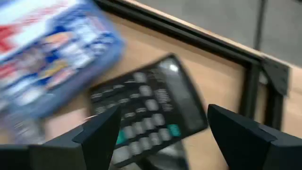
Q1. The gripper must shift which way to line up with the black calculator at (151, 108), left or right?
A1. left

Q2. 19 centimetres forward along the gripper axis — would that still leave it short of the black calculator at (151, 108)?
A2. nope

